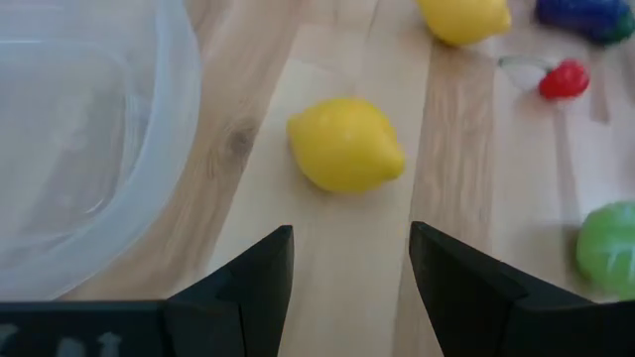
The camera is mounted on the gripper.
If I pad the canvas so the container located at (100, 64) ends up centred, which side needs the extra padding, right or left? Answer: left
Would pulling the container located at (100, 64) to the right bring it closer to the centre of the photo? Answer: yes
